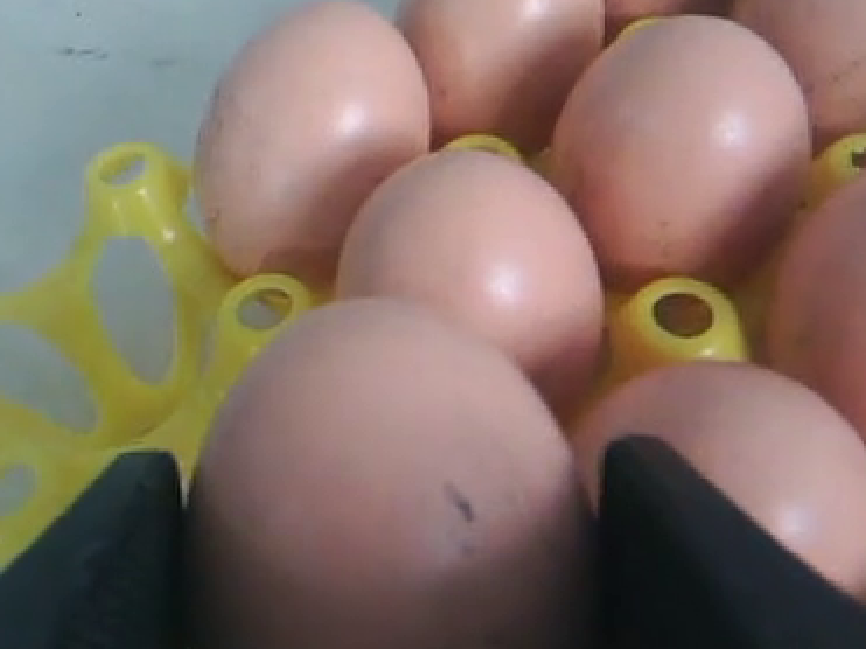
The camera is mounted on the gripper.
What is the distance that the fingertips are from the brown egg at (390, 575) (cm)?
About 2 cm.
